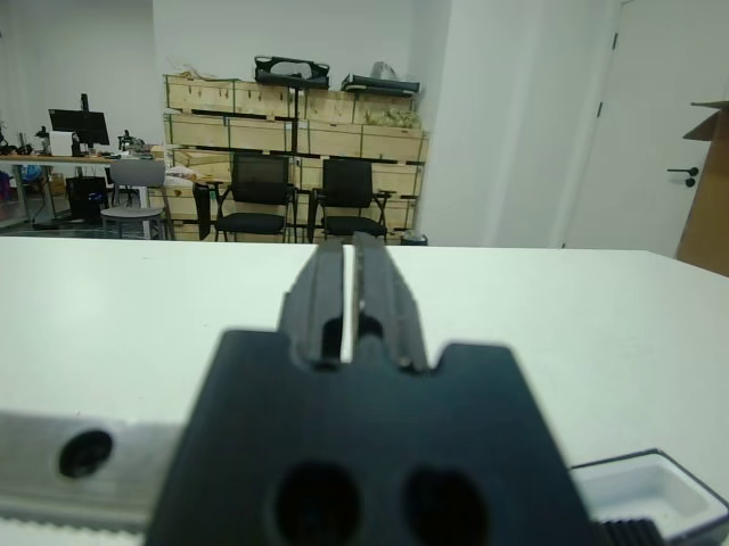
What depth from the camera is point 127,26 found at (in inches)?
119.03

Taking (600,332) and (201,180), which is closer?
(600,332)

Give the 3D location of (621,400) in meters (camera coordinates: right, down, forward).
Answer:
(0.222, 0.101, 0.266)

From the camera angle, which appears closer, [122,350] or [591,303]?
[122,350]

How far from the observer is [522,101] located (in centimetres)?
239.5

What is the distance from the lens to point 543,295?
483 millimetres

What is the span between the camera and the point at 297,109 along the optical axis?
2.43 metres

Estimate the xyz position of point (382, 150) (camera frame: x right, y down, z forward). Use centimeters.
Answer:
(28.4, -94.2, 254.8)

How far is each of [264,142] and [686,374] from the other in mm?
2582

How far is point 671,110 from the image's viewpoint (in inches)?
75.82

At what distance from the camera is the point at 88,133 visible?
3065 mm

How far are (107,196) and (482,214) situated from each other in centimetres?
341.0

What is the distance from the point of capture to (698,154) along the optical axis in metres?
1.79

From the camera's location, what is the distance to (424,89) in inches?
100.39

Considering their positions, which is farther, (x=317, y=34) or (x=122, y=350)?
(x=317, y=34)

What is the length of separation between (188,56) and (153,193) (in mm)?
1176

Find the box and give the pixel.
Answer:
[648, 484]

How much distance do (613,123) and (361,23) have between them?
2.04 m
